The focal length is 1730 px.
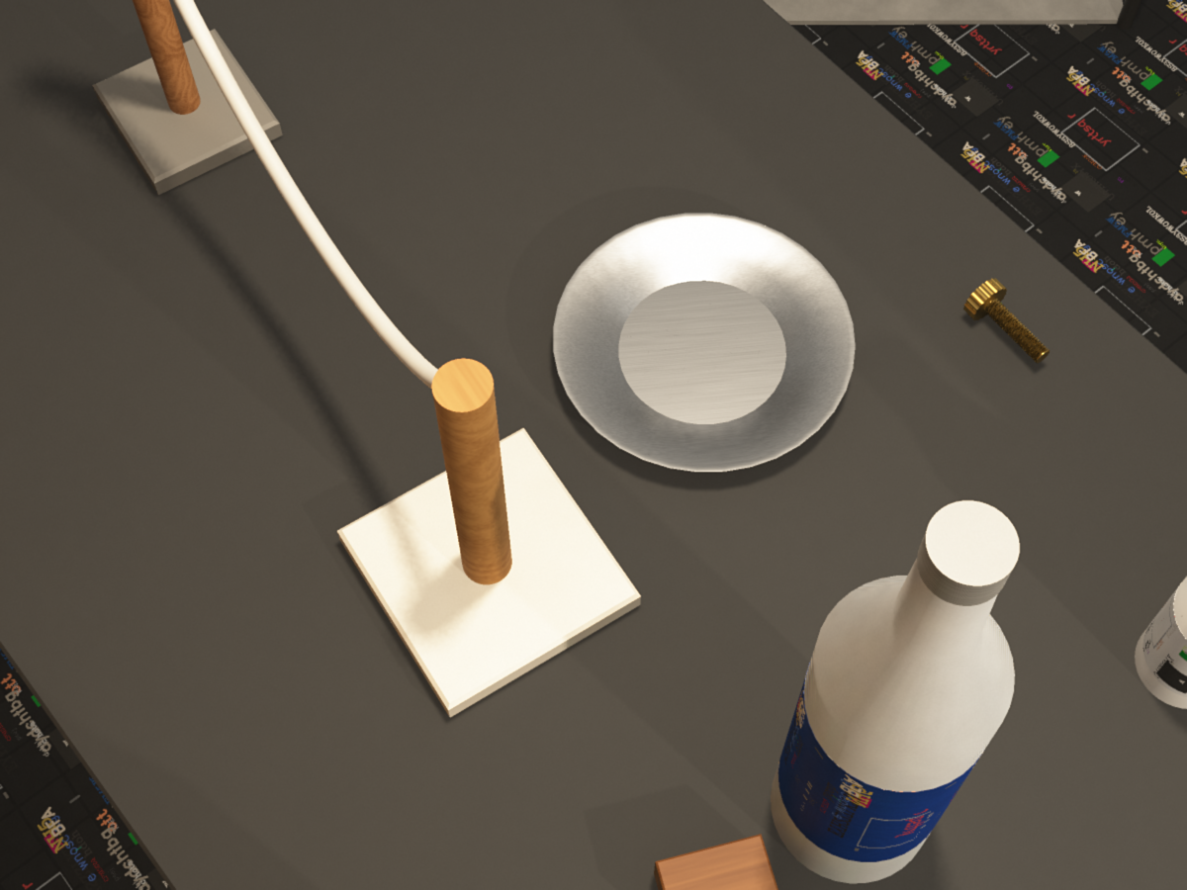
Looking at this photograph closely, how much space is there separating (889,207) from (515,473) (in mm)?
273

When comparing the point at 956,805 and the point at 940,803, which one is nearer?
the point at 940,803

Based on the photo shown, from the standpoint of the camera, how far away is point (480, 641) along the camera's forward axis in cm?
84.5

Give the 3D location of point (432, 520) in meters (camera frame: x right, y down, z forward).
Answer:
(-0.081, 0.038, 0.875)

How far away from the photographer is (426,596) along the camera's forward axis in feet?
2.81

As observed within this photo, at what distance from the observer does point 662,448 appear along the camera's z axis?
894mm

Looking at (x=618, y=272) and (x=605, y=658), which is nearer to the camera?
(x=605, y=658)

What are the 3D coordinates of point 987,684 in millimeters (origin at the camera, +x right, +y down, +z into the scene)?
(143, 87, 626)

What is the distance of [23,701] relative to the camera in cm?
169.4

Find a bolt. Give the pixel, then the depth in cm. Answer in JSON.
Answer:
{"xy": [1003, 317], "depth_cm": 92.9}

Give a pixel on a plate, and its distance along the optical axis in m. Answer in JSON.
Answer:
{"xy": [703, 342], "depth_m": 0.936}

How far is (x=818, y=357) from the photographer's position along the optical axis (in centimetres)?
92.2

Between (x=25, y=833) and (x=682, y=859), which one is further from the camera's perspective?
(x=25, y=833)

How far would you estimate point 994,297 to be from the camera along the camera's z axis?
3.059ft

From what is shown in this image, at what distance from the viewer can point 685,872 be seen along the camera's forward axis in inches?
30.83

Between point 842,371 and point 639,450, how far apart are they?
0.385 feet

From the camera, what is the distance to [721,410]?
36.07 inches

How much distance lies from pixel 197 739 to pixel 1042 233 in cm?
136.5

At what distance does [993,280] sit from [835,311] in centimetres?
8.7
